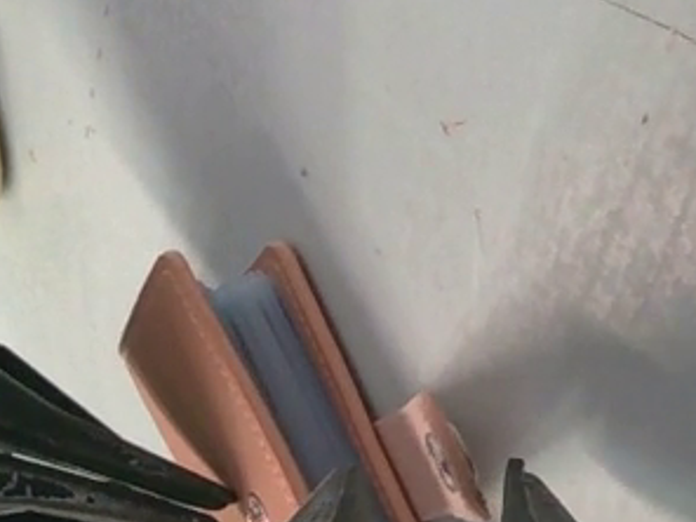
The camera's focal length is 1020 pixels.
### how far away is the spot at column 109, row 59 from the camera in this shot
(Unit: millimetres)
Around 254 mm.

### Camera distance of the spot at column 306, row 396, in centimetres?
It's roughly 20.1 cm from the lens.

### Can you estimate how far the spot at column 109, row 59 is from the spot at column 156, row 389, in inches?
About 3.2 in apart.

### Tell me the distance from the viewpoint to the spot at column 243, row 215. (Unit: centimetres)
22.2 cm, roughly.

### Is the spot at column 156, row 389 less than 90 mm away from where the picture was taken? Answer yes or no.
no

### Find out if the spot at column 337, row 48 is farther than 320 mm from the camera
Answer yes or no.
no

